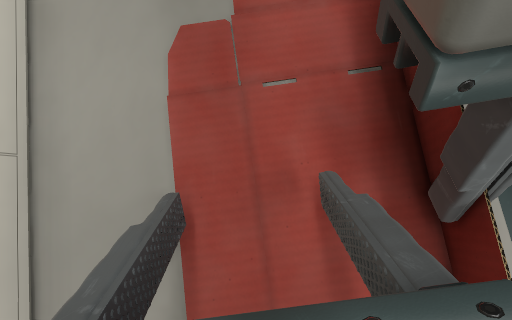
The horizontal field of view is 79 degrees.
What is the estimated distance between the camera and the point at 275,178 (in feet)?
0.790

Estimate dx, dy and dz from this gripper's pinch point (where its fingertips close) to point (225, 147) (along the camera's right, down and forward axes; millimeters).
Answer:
(-21, -36, 40)

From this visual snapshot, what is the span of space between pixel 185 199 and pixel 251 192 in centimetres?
5.1

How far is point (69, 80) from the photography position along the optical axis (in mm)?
264

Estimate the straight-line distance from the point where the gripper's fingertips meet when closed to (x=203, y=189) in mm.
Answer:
51

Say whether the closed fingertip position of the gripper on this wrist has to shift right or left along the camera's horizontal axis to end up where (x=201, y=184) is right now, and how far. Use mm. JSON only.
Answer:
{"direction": "left", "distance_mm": 39}

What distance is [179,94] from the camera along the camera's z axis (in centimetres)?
25.6

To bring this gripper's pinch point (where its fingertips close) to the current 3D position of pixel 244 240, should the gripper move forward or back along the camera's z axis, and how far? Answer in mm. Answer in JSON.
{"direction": "forward", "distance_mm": 26}

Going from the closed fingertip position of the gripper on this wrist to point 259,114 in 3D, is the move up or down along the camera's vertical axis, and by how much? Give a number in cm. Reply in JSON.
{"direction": "up", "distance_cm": 6.2}

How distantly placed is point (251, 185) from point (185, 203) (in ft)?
0.172

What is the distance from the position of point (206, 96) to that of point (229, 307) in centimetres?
16.2

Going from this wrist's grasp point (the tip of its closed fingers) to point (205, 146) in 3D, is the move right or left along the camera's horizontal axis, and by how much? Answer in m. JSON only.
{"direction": "left", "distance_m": 0.037}

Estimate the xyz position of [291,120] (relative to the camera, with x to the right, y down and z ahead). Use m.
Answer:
(0.028, -0.031, 0.249)

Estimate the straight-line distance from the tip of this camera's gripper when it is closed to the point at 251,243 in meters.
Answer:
0.044

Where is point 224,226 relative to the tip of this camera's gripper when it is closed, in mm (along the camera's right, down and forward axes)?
(-21, 24, 29)

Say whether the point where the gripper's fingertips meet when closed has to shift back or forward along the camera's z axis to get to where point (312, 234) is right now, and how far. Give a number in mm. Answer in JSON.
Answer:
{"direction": "forward", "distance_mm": 26}

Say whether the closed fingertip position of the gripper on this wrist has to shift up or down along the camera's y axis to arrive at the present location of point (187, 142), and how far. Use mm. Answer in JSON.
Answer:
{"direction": "up", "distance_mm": 40}

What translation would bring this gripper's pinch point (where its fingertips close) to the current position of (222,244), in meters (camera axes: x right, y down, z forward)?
(-0.022, 0.037, 0.026)

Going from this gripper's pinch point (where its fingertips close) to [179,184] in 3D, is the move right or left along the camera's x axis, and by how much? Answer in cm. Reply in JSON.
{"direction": "left", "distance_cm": 5.6}

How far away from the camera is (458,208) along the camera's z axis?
189 millimetres
